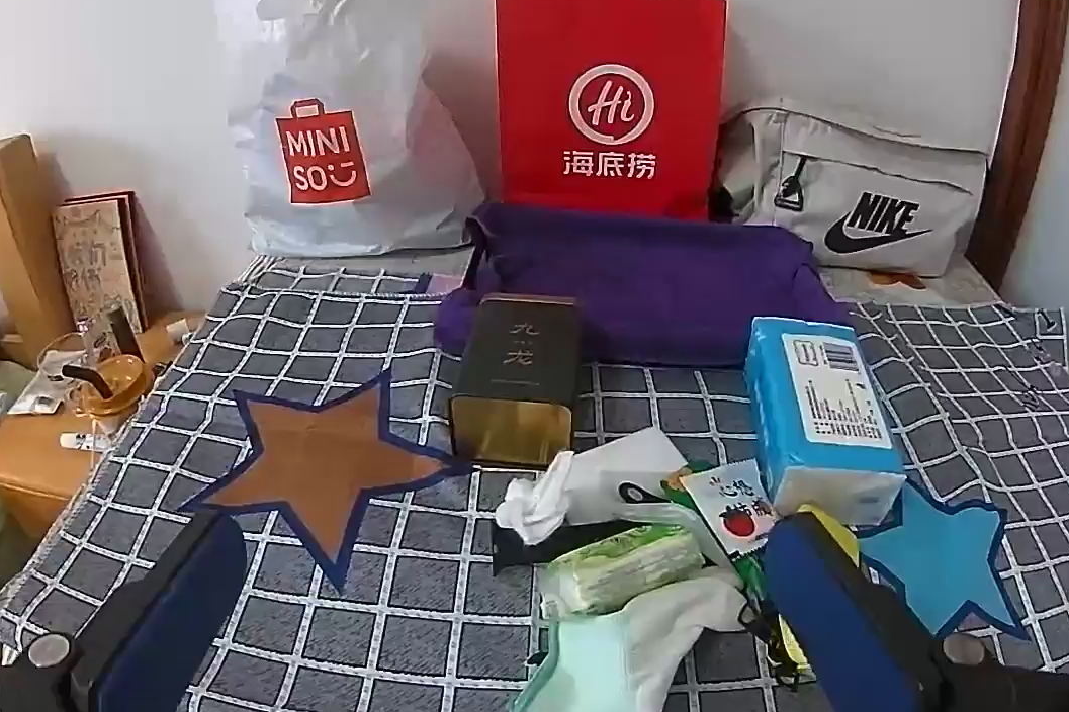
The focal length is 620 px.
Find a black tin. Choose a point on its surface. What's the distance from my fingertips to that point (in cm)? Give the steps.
Where the fingertips would meet: at (506, 502), depth ≈ 13.1 cm
Black tin: at (518, 386), depth ≈ 39.1 cm
Ahead = object depth − fingertip depth = 39.1 − 13.1 = 26.0 cm
Right of the fingertips ≈ 0.7 cm
Down from the fingertips ≈ -0.6 cm
Total distance = √(ahead² + right² + down²) = √(26.0² + 0.7² + (-0.6)²) = 26.0 cm
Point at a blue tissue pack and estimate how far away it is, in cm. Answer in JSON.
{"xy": [821, 417], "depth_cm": 37.0}
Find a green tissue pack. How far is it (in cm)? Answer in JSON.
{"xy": [624, 563], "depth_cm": 28.6}
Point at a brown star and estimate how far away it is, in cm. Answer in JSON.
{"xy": [316, 457], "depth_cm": 41.8}
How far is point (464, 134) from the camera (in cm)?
72.7
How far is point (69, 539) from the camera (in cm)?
32.9
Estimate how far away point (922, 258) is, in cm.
62.0
